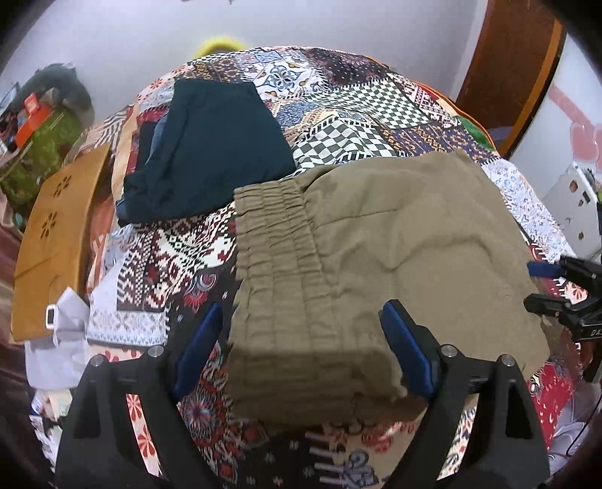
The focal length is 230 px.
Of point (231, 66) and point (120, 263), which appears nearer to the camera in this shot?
point (120, 263)

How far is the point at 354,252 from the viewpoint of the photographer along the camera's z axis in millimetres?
135

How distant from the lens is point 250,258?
0.132 meters

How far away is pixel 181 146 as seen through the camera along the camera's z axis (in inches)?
11.67

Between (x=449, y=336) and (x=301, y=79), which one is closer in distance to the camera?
(x=449, y=336)

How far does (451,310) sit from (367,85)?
0.592 meters

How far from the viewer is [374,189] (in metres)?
0.167

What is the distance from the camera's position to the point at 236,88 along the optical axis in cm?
38.5

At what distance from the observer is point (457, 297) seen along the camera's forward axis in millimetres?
114

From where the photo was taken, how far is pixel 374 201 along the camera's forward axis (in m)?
0.162

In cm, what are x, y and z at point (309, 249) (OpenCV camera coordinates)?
(0.4, 0.4, 13.4)

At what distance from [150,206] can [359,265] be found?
26.6cm

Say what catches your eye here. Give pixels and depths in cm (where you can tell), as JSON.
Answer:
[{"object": "brown board", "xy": [53, 241]}, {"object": "folded dark teal garment", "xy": [211, 151], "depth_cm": 30.3}, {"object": "wooden door", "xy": [512, 72]}, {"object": "olive pants", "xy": [376, 256], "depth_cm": 13.4}, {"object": "patchwork bedspread", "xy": [177, 260], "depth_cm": 25.7}]

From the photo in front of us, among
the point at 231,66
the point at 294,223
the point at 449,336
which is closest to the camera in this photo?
the point at 449,336

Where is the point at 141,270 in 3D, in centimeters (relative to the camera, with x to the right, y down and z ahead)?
(-19.7, 3.5, 23.3)

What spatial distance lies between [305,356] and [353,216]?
0.097 metres

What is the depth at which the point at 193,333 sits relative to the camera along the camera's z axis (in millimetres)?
79

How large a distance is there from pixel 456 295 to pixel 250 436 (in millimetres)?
146
